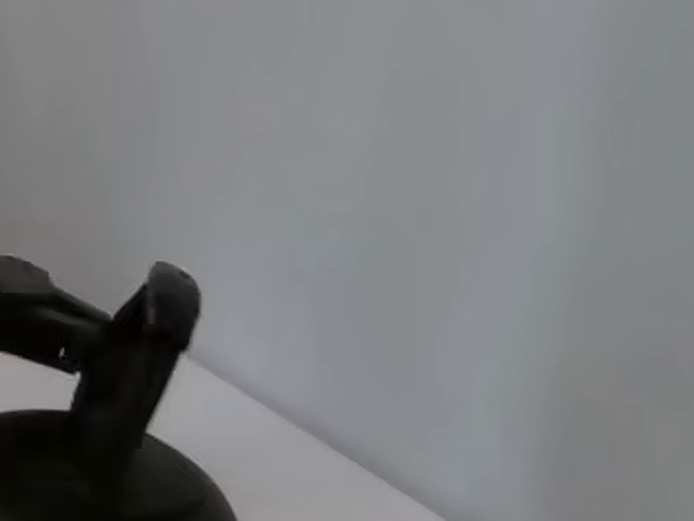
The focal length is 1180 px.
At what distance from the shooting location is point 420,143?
596mm

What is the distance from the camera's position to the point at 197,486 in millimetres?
422

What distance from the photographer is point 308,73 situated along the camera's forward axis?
0.669m

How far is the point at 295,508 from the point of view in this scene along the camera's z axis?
60.0cm

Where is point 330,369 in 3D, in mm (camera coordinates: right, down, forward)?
(-10, 63, 684)

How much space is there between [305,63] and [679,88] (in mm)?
263

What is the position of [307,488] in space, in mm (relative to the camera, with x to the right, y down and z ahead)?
(-21, 118, 621)

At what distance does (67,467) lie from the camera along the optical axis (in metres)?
0.396

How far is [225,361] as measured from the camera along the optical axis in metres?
0.785

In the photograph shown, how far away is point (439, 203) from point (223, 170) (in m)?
0.214

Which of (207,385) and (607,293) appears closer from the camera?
(607,293)

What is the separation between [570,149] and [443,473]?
19.0 cm

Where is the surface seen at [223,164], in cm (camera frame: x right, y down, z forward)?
(-8.0, -6.2, 75.7)

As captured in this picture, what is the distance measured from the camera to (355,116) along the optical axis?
0.638m

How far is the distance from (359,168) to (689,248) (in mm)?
220

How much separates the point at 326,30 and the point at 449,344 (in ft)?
0.623

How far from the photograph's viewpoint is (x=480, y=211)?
0.564m

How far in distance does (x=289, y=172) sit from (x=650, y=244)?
26.9 cm

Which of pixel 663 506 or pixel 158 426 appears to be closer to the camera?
pixel 663 506

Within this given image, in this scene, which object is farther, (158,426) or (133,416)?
(158,426)

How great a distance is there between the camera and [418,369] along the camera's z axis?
0.617 metres
